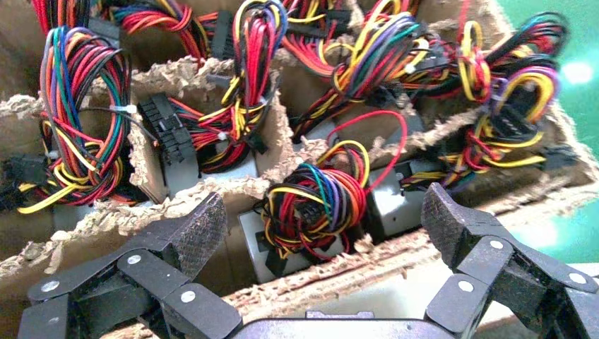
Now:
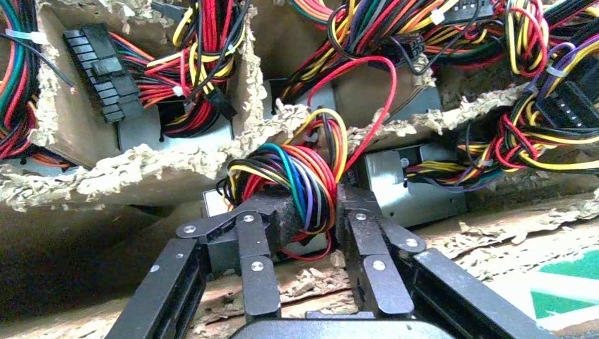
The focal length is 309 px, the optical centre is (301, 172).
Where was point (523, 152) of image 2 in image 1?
[486, 156]
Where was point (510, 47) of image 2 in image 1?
[464, 83]
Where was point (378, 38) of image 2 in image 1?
[372, 87]
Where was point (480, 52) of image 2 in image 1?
[446, 85]
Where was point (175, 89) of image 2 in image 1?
[220, 135]
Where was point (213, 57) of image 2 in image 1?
[252, 110]
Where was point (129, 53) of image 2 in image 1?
[182, 111]
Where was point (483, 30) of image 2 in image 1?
[445, 70]
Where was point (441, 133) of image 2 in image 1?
[424, 148]
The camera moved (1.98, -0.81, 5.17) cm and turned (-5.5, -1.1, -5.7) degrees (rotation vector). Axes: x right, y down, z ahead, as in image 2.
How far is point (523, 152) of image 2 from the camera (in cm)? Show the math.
Same point in image 1: (486, 156)
Lens distortion: small
With the camera's turn undone = (486, 156) rotated by (5.5, 1.1, 5.7) degrees = (498, 145)
Shift in x = 498 - 523 = -25 px
Pixels from centre = 498 - 301 = 197 px
Depth = (focal length * move right - pixels from centre * move ahead) / shift = (309 * 1.98 - 197 * 5.17) / (-25) = (611.82 - 1018.49) / (-25) = -406.67 / (-25) = 16.3 cm
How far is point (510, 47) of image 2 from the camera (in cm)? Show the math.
Same point in image 1: (464, 83)
Lens distortion: small
With the camera's turn undone = (464, 83) rotated by (5.5, 1.1, 5.7) degrees = (487, 67)
Shift in x = 487 - 510 = -23 px
Pixels from centre = 487 - 301 = 186 px
Depth = (focal length * move right - pixels from centre * move ahead) / shift = (309 * 1.98 - 186 * 5.17) / (-23) = (611.82 - 961.62) / (-23) = -349.8 / (-23) = 15.2 cm
